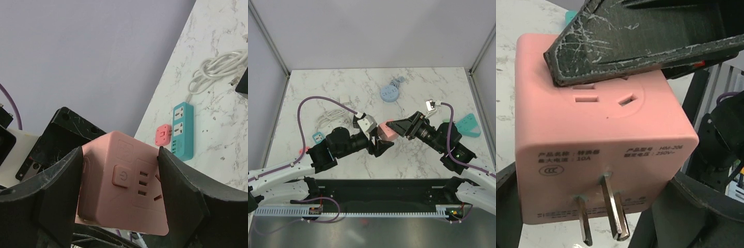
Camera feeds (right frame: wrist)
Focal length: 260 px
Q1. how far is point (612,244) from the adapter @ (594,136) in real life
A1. Close to 33.5 centimeters.

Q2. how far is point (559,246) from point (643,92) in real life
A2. Close to 32.2 centimeters.

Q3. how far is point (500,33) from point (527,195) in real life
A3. Close to 56.9 centimeters.

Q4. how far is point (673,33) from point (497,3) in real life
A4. Close to 66.9 centimeters.

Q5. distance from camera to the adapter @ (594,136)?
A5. It's roughly 8.1 centimeters from the lens.

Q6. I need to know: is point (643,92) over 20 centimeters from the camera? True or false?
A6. False

